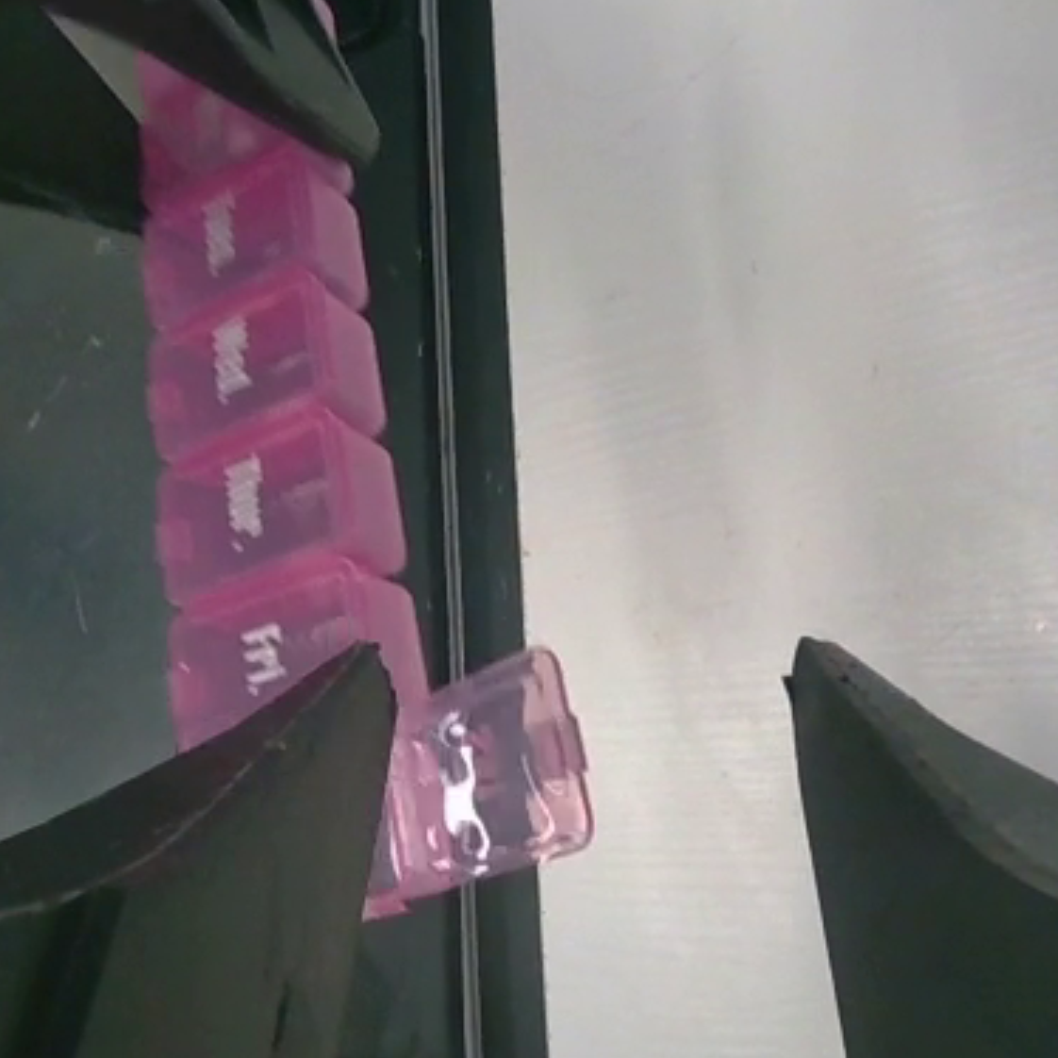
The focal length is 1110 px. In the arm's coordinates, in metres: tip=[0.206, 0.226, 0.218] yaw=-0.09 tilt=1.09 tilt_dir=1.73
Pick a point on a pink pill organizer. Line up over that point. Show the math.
Pink pill organizer: pixel (278, 513)
Going straight down, the gripper lands at: (898, 687)
Gap right in the picture ≈ -0.064 m
Gap up in the picture ≈ 0.028 m
Picture right, in the arm's axes = (cos(yaw), sin(yaw)) = (cos(-0.09), sin(-0.09)) = (0.996, -0.090)
Picture up, in the arm's axes = (-sin(yaw), cos(yaw)) = (0.090, 0.996)
Move = gap right * picture right + gap up * picture up = -0.064 * (0.996, -0.090) + 0.028 * (0.090, 0.996) = (-0.061, 0.034) m
New position = tip + move = (0.206, 0.226) + (-0.061, 0.034) = (0.145, 0.260) m
Distance to move = sqrt((-0.061)^2 + 0.034^2) = 0.070 m
Lined up before the move (within 0.02 m)? 0.070 >= 0.02, so no
